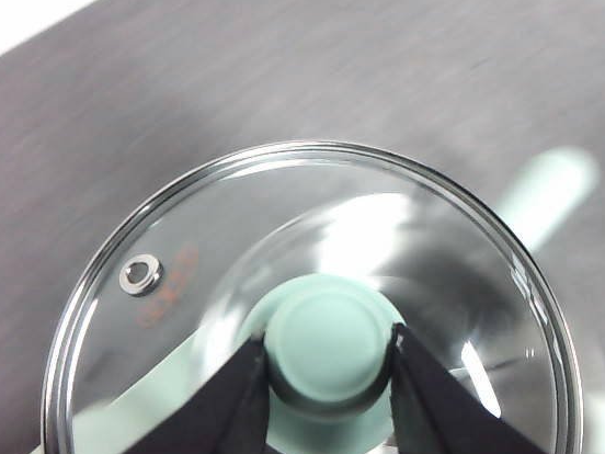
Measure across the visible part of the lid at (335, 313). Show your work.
True size ≈ 15.2 cm
Opposite edges: (65, 313), (559, 313)
Size in pixels = 559 − 65 = 494 px
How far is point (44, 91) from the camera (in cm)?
40.8
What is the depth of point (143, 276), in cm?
15.6
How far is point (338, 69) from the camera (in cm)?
43.4
